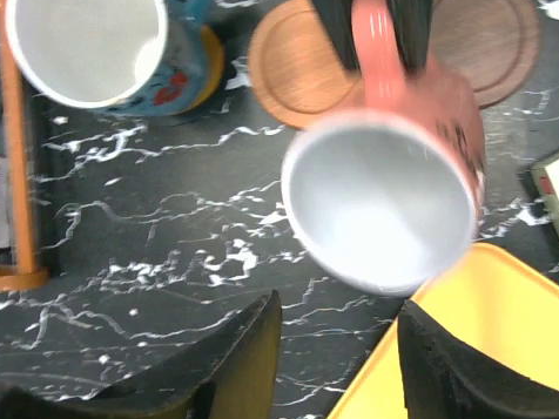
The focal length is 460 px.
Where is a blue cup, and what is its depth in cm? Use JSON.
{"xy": [105, 36], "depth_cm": 28.6}
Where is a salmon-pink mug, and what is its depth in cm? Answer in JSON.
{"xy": [383, 177], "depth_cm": 15.2}
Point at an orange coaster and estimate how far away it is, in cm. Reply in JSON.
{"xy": [300, 78], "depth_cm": 32.0}
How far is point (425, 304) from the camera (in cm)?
34.0
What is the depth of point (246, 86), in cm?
32.9
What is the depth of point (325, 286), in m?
0.347
